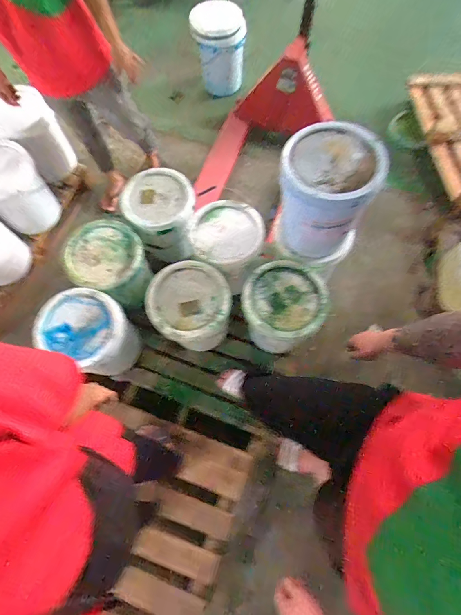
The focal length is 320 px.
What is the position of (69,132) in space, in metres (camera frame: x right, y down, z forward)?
(-0.803, -0.872, 1.609)

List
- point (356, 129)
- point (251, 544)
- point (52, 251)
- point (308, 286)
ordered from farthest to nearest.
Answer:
point (52, 251) > point (251, 544) > point (308, 286) > point (356, 129)

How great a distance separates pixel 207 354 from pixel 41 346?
697mm

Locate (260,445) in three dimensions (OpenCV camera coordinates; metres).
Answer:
(0.130, 0.602, 1.414)

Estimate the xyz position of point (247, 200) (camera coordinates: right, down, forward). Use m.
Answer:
(0.107, -0.680, 2.046)

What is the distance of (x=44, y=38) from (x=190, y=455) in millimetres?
1691

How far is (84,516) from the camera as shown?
394mm

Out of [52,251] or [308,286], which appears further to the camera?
[52,251]

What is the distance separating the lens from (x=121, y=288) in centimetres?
143.3

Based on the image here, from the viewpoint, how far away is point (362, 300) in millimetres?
1863

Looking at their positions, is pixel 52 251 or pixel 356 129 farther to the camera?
pixel 52 251

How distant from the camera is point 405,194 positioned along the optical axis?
1.737m

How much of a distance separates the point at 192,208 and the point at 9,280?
1063 mm

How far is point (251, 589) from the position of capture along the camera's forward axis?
1302mm

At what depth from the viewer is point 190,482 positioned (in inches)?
52.41

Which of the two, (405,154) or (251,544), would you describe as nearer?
(251,544)

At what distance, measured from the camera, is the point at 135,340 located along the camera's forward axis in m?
1.516

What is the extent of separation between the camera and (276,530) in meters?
1.370

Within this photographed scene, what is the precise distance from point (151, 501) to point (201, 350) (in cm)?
65.1

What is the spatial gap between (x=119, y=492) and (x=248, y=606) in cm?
68.6

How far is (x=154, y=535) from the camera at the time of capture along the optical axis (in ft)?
4.147

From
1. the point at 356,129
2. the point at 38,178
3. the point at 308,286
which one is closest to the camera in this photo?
the point at 356,129

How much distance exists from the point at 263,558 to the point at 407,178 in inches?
78.88
